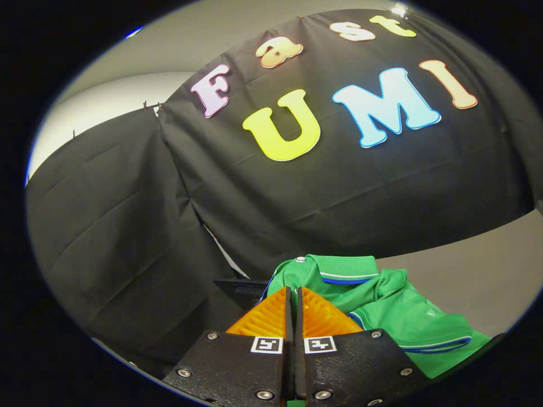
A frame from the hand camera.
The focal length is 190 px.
**Question:** How far is the black cloth wall seen at (327, 186) from me, looking through this camera? Measure in m. A rough figure will do. Number only.
**Answer:** 0.74

**Question:** How far is the spot at (312, 126) from me, looking through this camera? Measure in m. A rough figure will do. Number only.
**Answer:** 0.69

**Question:** How far is the spot at (347, 120) from me, looking through this camera? Measure in m. A rough figure will do. Number only.
**Answer:** 0.62

**Question:** How far is the spot at (220, 299) from me, looking through this camera? Measure in m. A rough figure will do. Number only.
**Answer:** 0.86

